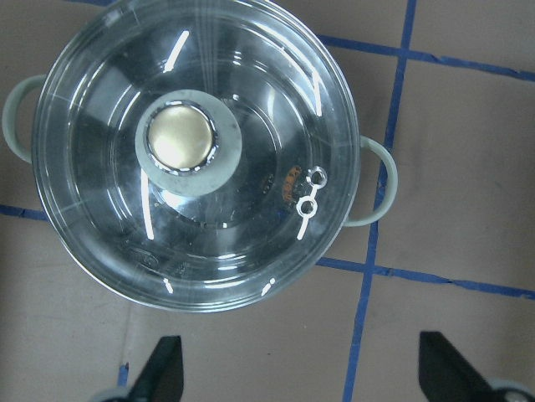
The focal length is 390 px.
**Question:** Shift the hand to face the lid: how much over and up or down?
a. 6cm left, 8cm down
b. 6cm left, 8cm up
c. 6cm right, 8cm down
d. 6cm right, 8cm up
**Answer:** b. 6cm left, 8cm up

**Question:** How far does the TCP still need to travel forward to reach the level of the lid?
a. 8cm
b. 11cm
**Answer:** a. 8cm

